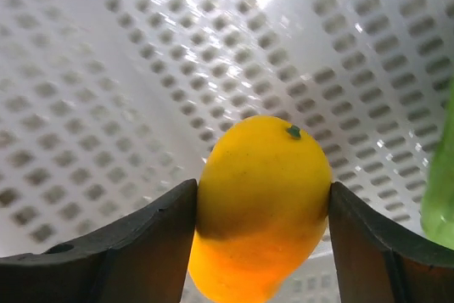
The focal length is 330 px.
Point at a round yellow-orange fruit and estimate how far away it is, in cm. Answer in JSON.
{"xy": [264, 184], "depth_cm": 13.2}
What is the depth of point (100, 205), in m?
0.163
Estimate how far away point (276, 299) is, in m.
0.217
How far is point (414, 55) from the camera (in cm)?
14.9
